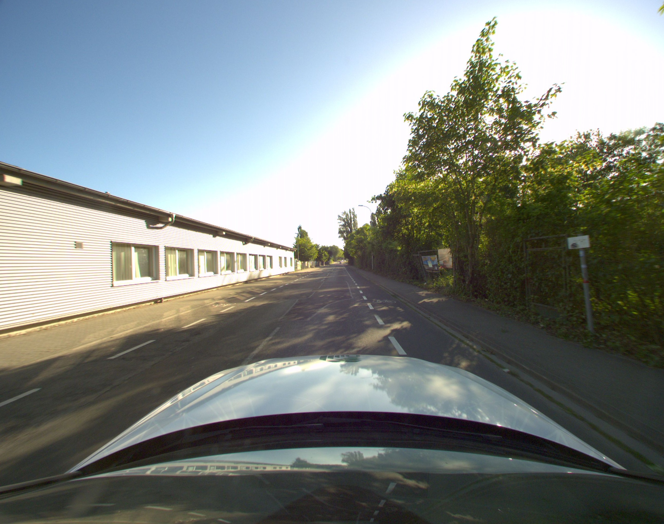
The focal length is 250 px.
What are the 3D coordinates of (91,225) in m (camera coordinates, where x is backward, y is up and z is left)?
(-7.63, 1.07, 7.54)

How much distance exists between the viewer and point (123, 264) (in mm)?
9173

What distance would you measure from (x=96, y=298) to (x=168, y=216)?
413 cm

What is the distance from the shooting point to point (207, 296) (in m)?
12.7

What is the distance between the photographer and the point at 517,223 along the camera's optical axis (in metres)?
6.45

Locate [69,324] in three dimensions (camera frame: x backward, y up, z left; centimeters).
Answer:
(-706, -181, 759)

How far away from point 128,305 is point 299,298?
6093 mm

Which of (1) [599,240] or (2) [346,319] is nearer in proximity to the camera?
(1) [599,240]

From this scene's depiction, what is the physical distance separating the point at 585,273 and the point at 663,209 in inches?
56.2

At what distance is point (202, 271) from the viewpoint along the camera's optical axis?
47.2 ft

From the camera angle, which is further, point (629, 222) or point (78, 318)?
point (78, 318)

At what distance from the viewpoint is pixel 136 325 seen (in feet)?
23.0

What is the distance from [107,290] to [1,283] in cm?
257

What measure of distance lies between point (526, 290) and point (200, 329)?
8.06 metres

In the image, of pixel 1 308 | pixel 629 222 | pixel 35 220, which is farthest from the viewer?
pixel 35 220

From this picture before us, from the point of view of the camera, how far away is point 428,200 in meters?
8.94

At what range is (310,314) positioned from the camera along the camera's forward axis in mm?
7525

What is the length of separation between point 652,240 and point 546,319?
7.91ft

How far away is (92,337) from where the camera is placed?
591 centimetres

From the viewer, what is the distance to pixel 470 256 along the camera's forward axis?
8630 mm

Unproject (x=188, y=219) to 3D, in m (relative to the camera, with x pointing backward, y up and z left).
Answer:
(-11.68, 1.91, 6.95)

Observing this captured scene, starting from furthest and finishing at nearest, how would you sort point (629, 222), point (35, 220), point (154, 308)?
1. point (154, 308)
2. point (35, 220)
3. point (629, 222)
